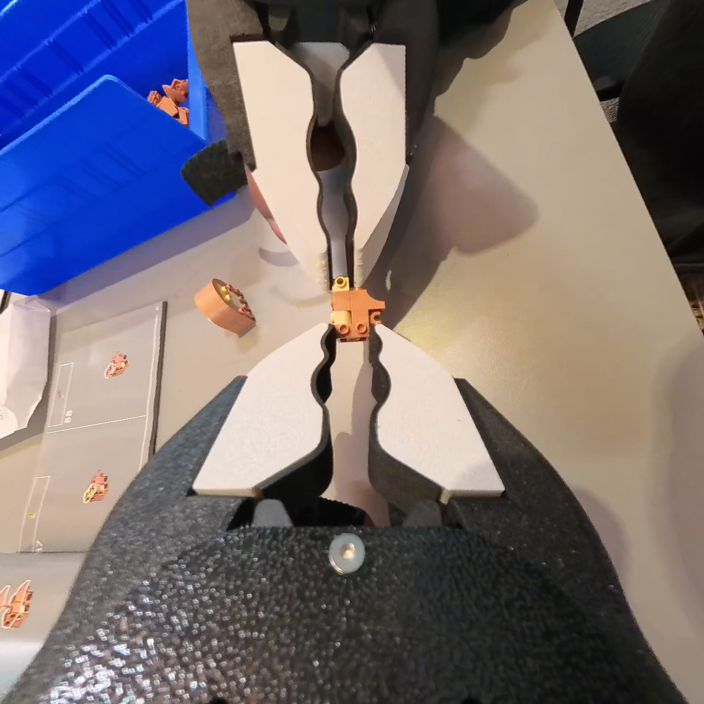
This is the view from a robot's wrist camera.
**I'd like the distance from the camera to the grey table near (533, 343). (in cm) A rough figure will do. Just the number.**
15

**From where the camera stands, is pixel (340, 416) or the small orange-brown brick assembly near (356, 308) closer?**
small orange-brown brick assembly near (356, 308)

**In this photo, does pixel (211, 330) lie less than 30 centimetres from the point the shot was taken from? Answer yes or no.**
Yes.

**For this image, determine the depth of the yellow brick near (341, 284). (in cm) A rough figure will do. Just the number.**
14

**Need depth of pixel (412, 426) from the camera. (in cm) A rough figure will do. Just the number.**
8

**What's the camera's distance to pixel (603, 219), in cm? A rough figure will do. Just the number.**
16

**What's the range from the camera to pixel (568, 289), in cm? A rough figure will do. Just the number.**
15

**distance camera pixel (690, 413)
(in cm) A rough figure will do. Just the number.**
13

